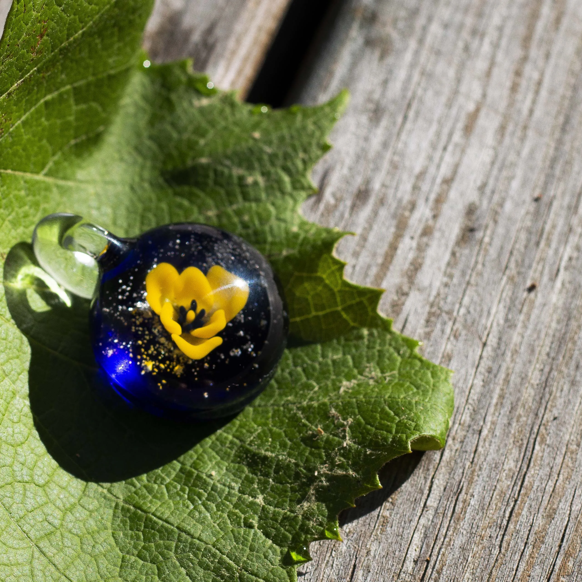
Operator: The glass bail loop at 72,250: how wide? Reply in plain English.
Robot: 0.4 inches wide.
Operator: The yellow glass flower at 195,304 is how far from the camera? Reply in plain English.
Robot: The yellow glass flower at 195,304 sits about 3.9 inches away.
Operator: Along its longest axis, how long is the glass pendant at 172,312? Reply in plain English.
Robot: About 1.3 inches, I think.
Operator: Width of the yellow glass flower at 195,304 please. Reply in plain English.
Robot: Something like 0.4 inches.
